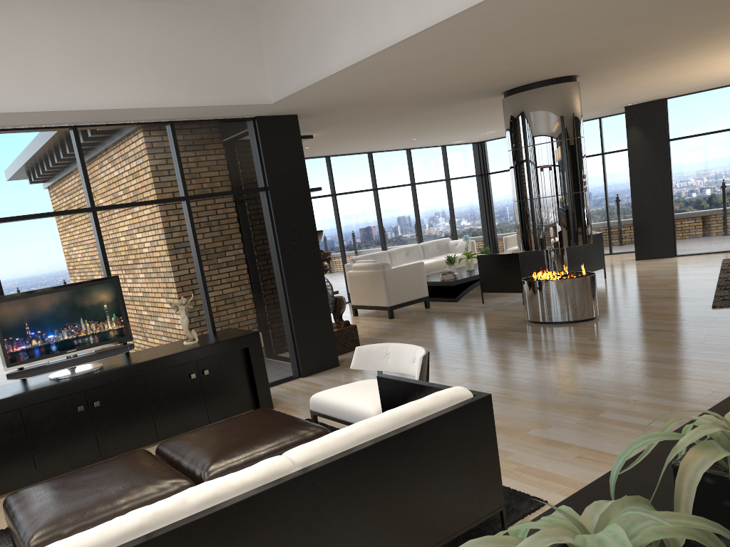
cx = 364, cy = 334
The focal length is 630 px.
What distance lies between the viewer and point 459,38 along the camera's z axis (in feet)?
14.7

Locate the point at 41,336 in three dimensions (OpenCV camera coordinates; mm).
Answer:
(-2526, 22, 4916)

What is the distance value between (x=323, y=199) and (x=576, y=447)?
8509 millimetres

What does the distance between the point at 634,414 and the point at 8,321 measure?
4634 mm

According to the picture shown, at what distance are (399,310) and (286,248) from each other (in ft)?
12.9

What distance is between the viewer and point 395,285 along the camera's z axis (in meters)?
9.52

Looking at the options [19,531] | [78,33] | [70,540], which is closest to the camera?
[70,540]

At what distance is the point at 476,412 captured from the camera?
283 centimetres

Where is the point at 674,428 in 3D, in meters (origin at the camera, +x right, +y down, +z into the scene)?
(1.97, 0.60, 4.02)

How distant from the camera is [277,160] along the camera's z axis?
645cm

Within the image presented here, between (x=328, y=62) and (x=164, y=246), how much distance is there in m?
2.29

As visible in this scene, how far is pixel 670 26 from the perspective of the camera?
5.17m

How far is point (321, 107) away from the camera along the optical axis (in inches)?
250

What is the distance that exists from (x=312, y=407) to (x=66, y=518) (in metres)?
1.89

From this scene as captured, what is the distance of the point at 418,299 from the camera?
9.82 meters

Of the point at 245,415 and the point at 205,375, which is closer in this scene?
the point at 245,415

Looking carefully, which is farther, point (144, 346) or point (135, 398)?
point (144, 346)

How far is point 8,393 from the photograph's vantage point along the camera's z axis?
467 cm

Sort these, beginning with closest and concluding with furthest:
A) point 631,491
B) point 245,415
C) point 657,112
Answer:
point 631,491 < point 245,415 < point 657,112

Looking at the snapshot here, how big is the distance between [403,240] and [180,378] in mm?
8066

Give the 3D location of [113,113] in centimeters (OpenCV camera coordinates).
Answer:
(-205, -180, 513)

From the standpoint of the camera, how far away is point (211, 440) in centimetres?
369

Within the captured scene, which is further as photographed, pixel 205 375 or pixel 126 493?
pixel 205 375
